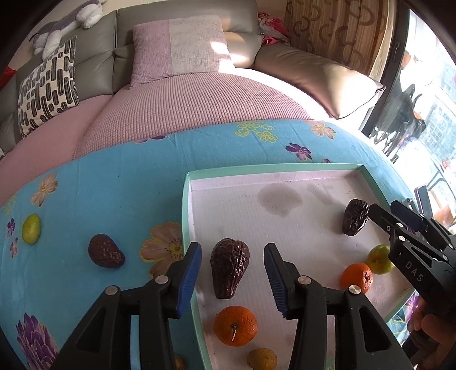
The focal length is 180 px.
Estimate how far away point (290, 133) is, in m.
0.314
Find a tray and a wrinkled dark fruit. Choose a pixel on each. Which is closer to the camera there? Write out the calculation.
Tray: pixel (292, 206), depth ≈ 21.1 cm
Wrinkled dark fruit: pixel (230, 256), depth ≈ 14.0 cm
Comparison: 14.0 < 21.1
Closer to the camera: wrinkled dark fruit
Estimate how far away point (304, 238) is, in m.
0.187
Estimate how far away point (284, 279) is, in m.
0.077
